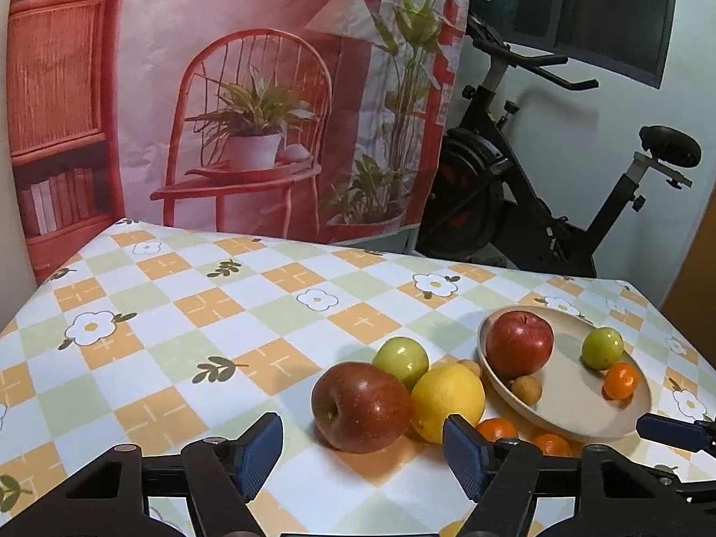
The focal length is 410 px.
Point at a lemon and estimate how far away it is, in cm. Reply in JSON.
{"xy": [449, 389], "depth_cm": 27.1}
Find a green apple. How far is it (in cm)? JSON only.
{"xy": [400, 357], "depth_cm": 30.9}
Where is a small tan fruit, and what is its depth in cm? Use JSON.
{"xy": [527, 386], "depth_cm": 32.1}
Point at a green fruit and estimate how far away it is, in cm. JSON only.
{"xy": [603, 349], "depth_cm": 37.0}
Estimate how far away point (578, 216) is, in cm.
136.2
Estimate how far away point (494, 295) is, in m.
0.504
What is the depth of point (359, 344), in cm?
38.1
